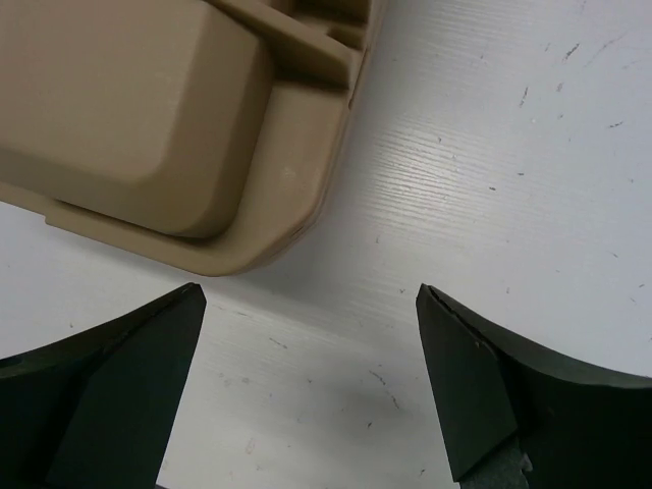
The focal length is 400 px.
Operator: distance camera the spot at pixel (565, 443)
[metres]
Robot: 0.06 m
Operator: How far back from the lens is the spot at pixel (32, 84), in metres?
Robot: 0.10 m
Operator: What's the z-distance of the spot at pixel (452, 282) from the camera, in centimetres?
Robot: 29 cm
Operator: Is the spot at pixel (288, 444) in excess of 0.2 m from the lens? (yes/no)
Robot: Yes
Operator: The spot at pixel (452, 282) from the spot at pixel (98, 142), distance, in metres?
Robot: 0.25 m
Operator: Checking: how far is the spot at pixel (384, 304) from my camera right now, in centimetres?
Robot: 30 cm
